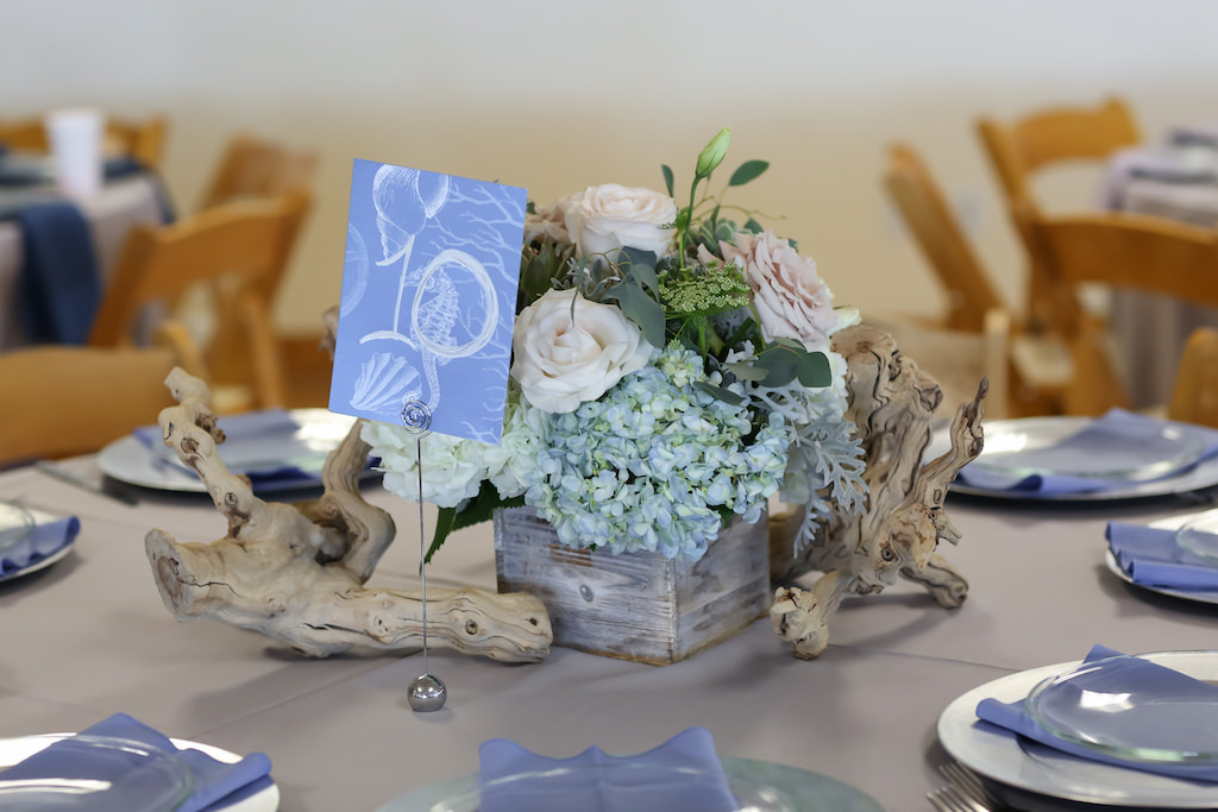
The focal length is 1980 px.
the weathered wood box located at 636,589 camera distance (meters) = 1.52
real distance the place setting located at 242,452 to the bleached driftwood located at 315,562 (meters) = 0.49
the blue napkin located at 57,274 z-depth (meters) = 3.44
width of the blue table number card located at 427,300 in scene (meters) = 0.13
